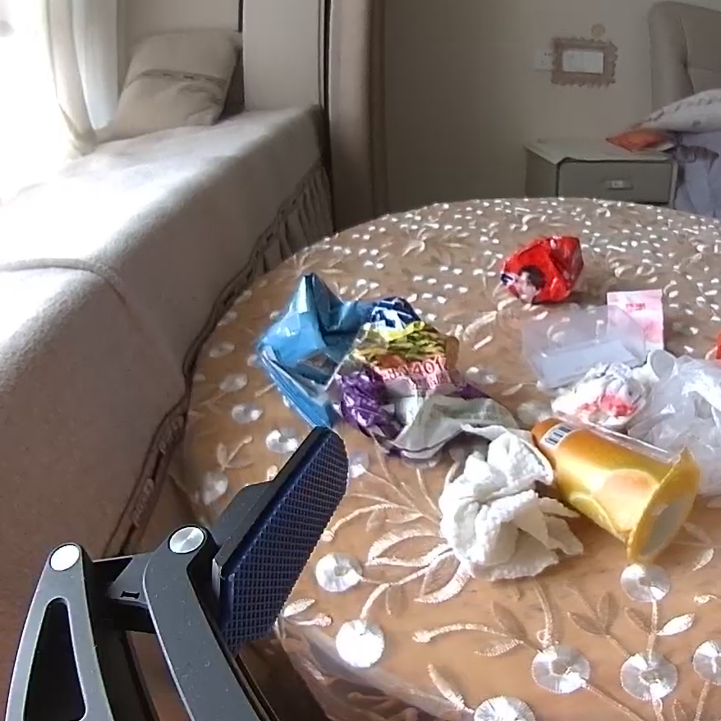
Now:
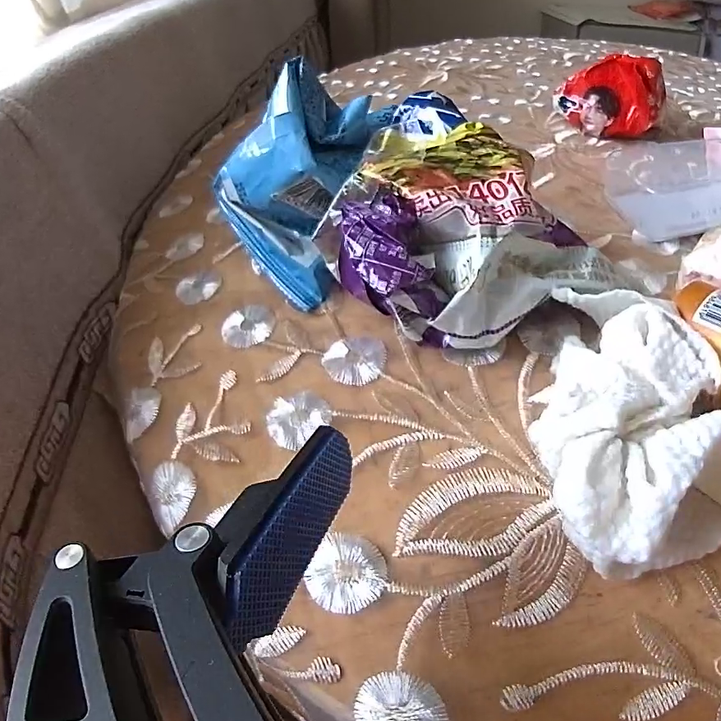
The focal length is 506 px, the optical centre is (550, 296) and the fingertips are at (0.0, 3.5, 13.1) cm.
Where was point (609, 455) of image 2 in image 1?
[468, 510]
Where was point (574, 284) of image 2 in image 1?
[473, 422]
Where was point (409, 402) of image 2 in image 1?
[381, 488]
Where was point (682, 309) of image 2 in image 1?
[535, 436]
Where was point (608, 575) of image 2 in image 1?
[477, 578]
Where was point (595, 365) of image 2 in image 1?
[478, 466]
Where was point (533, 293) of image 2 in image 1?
[449, 427]
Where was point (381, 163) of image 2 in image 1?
[363, 350]
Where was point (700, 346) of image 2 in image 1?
[540, 457]
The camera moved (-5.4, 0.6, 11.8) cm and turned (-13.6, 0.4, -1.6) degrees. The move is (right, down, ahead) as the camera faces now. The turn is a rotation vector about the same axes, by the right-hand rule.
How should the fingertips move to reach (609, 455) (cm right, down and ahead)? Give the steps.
Match in image 1: (468, 510)
Lens distortion: too large to triangulate
Depth ≈ 11.0 cm
Right of the camera = (x - centre x) * depth / focal length = (609 - 550) * 11.0 / 506 = 1.3 cm
Down from the camera = (y - centre y) * depth / focal length = (455 - 296) * 11.0 / 506 = 3.5 cm
Offset = (right, down, depth) - fingertips = (1.3, 3.5, 11.0) - (0.0, 3.5, 13.1) = (1.3, 0.0, -2.1) cm
Would closing now pinch that exact spot? yes
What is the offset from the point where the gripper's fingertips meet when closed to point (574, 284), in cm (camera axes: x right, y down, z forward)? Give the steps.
Match in image 1: (473, 422)
Lens distortion: small
Without the rotation = (473, 422) rotated by (13.6, -0.4, 1.6) degrees = (470, 297)
Disparity in x = 470 - 574 = -104 px
Pixels from centre = 470 - 550 = -80 px
Depth = (focal length * move right - pixels from centre * move ahead) / disparity = (506 * (-5.4) - (-80) * 11.8) / (-104) = (-2732.4 - (-944)) / (-104) = -1788.4 / (-104) = 17.2 cm
Right of the camera = (x - centre x) * depth / focal length = (574 - 550) * 17.2 / 506 = 0.8 cm
Down from the camera = (y - centre y) * depth / focal length = (284 - 296) * 17.2 / 506 = -0.4 cm
Offset = (right, down, depth) - fingertips = (0.8, -0.4, 17.2) - (0.0, 3.5, 13.1) = (0.8, -3.9, 4.1) cm
Would closing now pinch that exact spot? no
